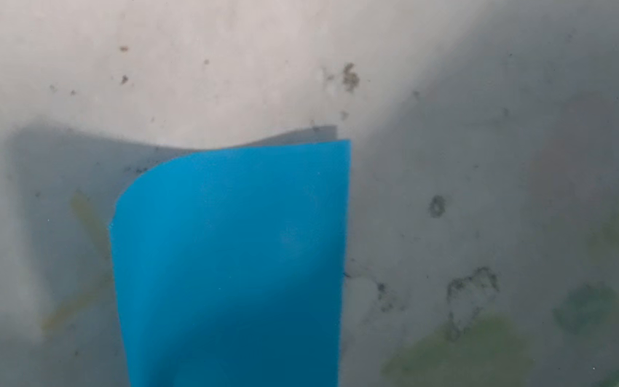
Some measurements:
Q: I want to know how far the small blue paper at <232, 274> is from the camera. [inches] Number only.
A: 3.7
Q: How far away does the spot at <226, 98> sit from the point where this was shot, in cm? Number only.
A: 8.5
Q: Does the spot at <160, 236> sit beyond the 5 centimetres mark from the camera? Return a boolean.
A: True
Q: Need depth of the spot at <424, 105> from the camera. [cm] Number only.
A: 10.9
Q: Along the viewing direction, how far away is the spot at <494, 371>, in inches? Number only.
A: 5.6
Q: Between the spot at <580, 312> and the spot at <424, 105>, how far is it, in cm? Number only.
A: 7.5
